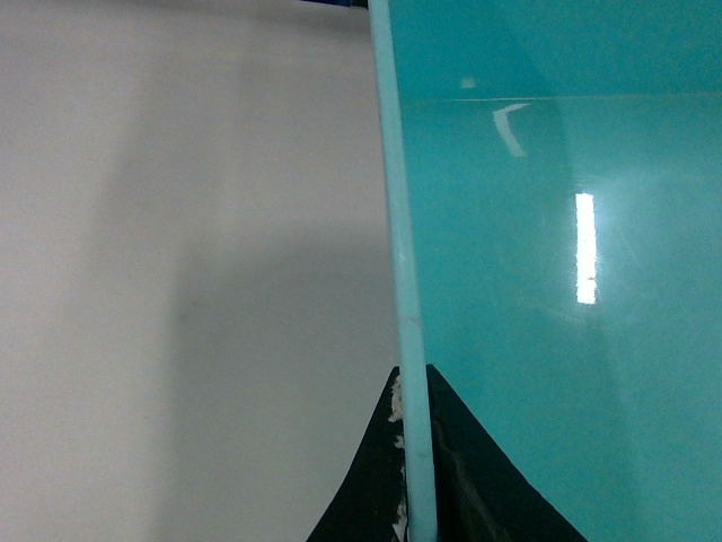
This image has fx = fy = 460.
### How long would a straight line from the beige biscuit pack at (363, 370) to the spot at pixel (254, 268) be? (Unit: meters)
not in frame

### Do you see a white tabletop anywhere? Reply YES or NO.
YES

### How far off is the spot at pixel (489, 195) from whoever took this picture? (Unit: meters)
0.187

